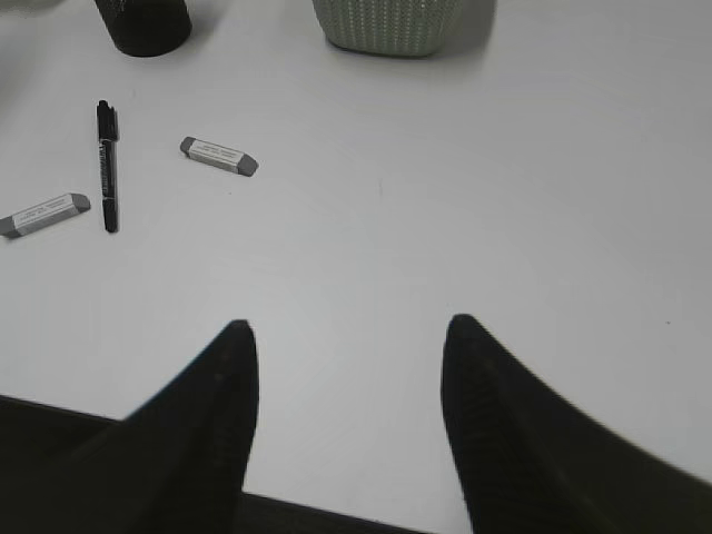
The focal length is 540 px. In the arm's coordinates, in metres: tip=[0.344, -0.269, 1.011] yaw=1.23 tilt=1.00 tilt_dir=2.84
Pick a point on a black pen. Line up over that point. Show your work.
Black pen: at (105, 114)
Where the gripper would land: (372, 510)
Error right in the picture ≈ -0.222 m
Error up in the picture ≈ 0.317 m
Picture right, in the arm's axes = (cos(yaw), sin(yaw)) = (cos(1.23), sin(1.23)) = (0.334, 0.942)
Picture up, in the arm's axes = (-sin(yaw), cos(yaw)) = (-0.942, 0.334)
Move = error right × picture right + error up × picture up = -0.222 × (0.334, 0.942) + 0.317 × (-0.942, 0.334) = (-0.373, -0.103) m
Target = tip + move = (0.344, -0.269) + (-0.373, -0.103) = (-0.029, -0.372) m
Length of the move = √((-0.373)² + (-0.103)²) = 0.387 m
Lined up before moving (within 0.02 m)? 0.387 ≥ 0.02, so no
